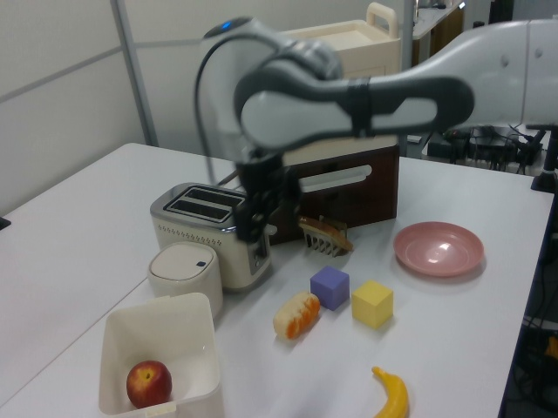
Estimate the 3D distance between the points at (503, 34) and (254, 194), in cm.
38.5
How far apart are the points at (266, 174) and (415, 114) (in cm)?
26.3
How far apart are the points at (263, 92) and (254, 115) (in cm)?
2.7
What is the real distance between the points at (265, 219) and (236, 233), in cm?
4.8
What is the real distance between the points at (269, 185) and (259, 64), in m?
0.178
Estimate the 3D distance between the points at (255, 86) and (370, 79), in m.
0.122
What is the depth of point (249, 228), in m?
0.779
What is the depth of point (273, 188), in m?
0.770
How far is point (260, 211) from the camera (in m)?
0.794
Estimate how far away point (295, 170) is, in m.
0.839
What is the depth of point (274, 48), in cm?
65.5
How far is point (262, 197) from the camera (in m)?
0.790
